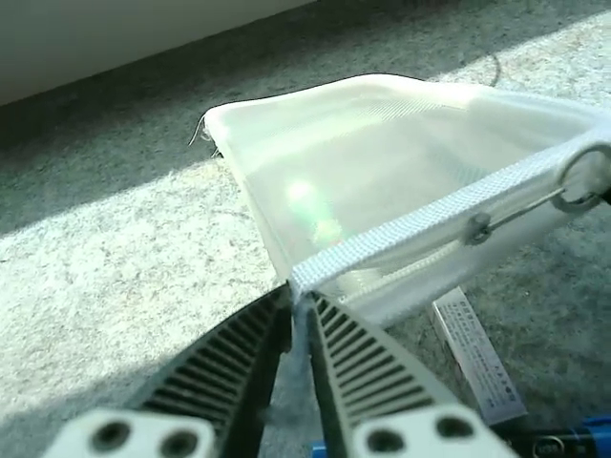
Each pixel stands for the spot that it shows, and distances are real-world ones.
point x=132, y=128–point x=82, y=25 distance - 11.0 centimeters
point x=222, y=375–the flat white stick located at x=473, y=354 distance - 13.3 centimeters
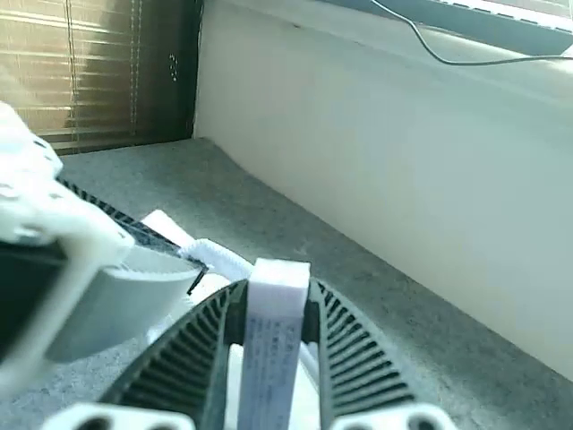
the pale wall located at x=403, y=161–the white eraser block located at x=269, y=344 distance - 37.6 centimeters
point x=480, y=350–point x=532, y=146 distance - 20.3 centimeters
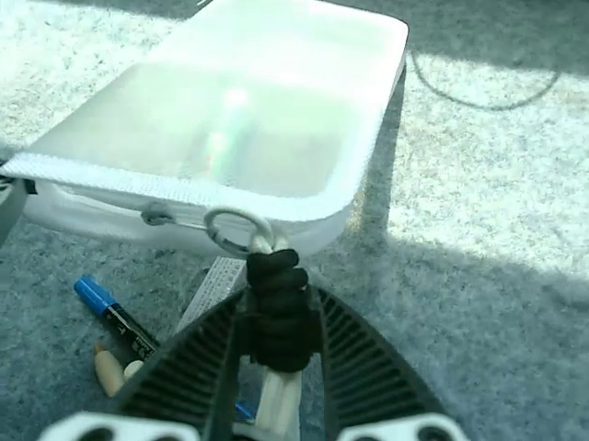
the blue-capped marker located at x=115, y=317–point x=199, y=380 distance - 13.5 centimeters
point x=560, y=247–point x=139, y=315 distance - 21.4 centimeters
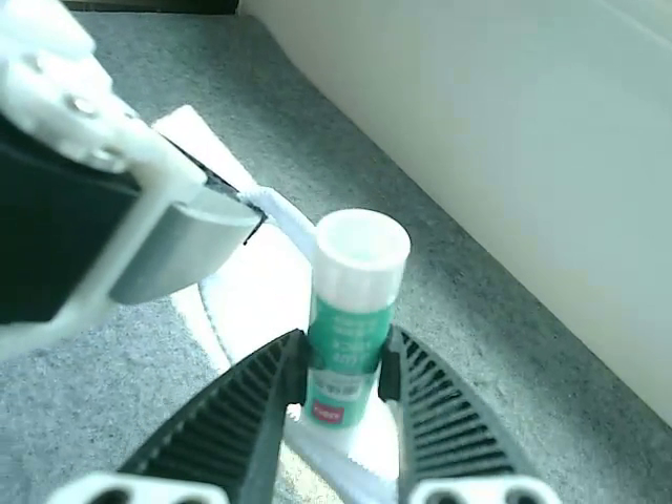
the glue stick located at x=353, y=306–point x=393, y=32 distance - 46.3 centimeters
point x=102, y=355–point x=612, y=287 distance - 40.9 centimeters
